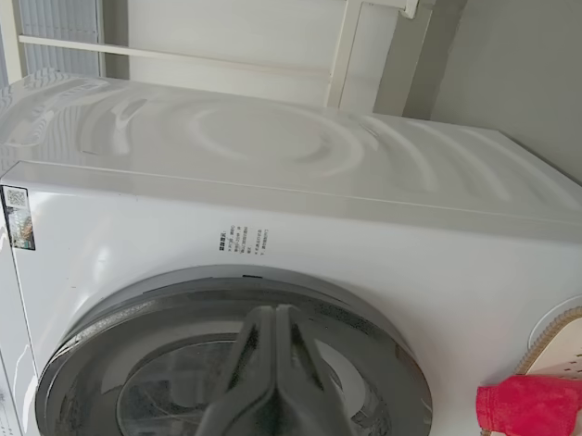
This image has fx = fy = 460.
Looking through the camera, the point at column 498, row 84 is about 973 mm away.
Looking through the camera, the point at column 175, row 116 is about 685 mm away.
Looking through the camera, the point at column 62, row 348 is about 458 mm away.
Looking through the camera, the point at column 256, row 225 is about 454 mm away.
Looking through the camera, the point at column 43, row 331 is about 488 mm away.
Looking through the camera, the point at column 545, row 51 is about 841 mm away.
